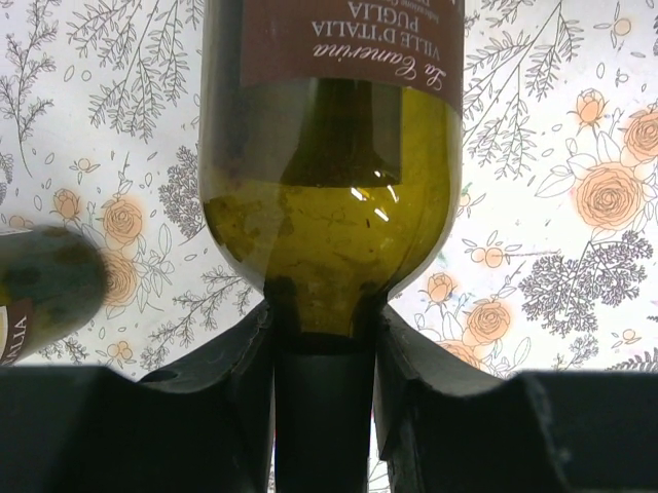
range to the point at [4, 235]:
21 cm
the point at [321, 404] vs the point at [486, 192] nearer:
the point at [321, 404]
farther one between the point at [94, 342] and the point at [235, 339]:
the point at [94, 342]
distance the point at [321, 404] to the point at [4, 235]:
21 cm
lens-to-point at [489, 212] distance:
25 cm
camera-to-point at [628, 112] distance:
24 cm
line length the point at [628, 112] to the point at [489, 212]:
10 cm
